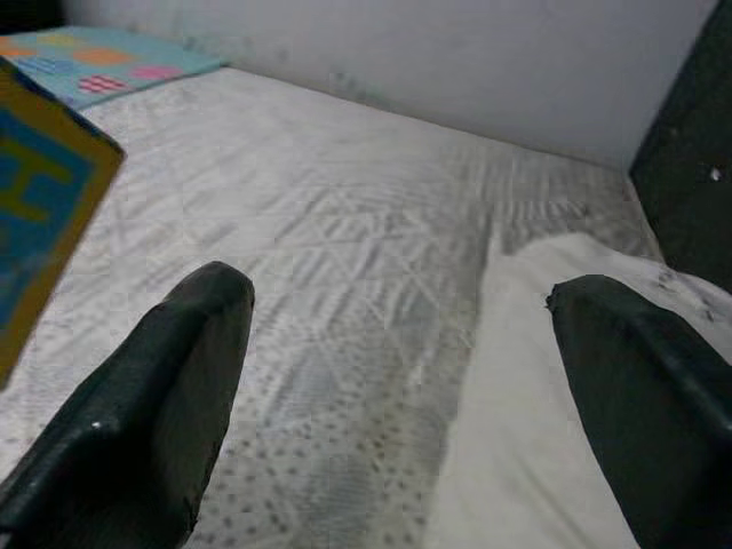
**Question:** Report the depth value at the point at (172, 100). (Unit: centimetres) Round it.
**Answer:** 110

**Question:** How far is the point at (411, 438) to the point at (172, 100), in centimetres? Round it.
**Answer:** 98

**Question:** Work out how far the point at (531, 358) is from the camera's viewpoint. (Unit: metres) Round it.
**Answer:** 0.40

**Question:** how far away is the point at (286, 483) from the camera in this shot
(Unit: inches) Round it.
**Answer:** 16

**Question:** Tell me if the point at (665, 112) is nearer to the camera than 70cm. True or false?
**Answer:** False

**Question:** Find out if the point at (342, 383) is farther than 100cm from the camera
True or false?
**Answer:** False

